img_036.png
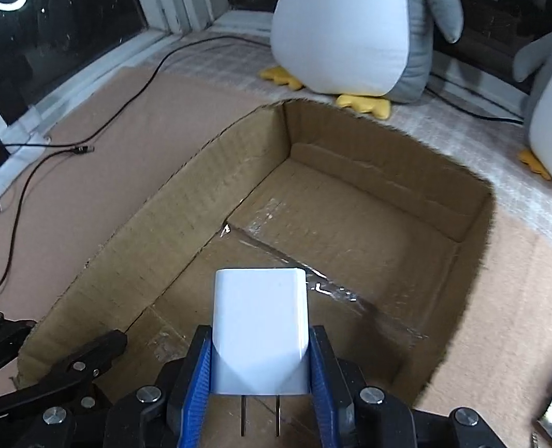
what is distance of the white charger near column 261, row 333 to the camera 4.0 inches.
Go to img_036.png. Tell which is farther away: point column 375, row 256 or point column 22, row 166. Point column 22, row 166.
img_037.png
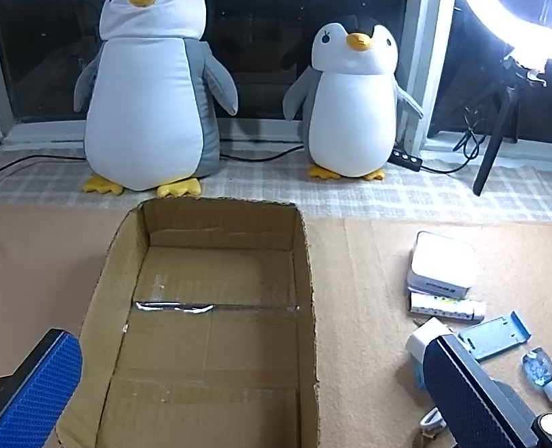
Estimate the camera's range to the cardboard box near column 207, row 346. 13.6 inches.
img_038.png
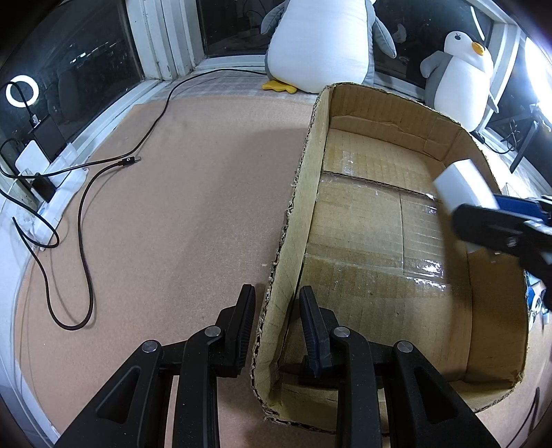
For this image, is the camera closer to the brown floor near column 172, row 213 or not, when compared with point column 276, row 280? No.
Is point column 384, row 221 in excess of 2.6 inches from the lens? Yes.
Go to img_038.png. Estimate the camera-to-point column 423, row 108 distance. 6.2 inches.
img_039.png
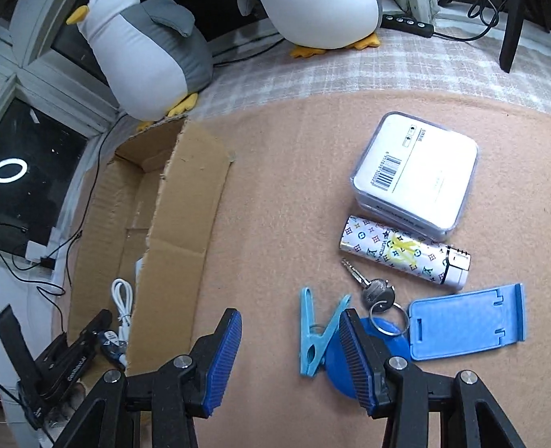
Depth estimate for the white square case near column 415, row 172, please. 4.9 inches.
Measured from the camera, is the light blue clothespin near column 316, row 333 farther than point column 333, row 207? No.
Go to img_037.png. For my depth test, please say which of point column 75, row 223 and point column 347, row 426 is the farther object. Point column 75, row 223.
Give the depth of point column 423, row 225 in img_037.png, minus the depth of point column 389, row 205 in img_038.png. 12.8 inches.
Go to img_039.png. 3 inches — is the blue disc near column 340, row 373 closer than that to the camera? No.
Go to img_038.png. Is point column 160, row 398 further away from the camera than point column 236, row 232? No.
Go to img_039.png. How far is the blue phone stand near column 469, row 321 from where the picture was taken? 4.0 inches.
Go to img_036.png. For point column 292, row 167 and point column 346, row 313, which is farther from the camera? Point column 292, row 167.
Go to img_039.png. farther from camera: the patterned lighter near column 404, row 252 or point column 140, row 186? Point column 140, row 186.
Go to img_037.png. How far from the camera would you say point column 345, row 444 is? 11.3 inches.
